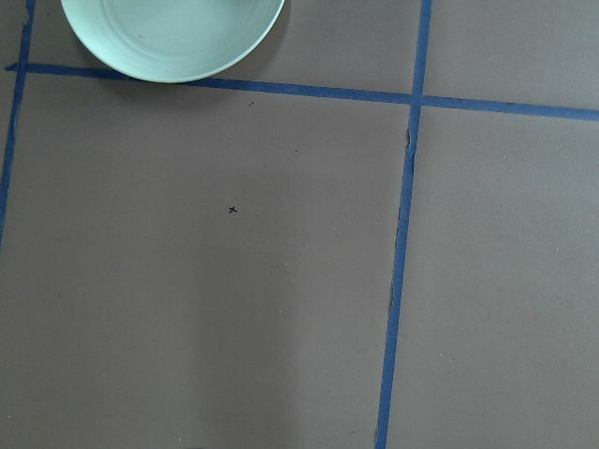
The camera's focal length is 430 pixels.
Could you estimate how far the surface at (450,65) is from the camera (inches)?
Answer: approx. 16.5 inches
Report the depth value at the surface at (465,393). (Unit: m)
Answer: approx. 0.406 metres
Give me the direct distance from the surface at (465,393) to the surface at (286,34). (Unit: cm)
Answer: approx. 38.8 centimetres
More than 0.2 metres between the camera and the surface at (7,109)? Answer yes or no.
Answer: yes
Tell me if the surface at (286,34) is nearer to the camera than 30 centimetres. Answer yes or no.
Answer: no
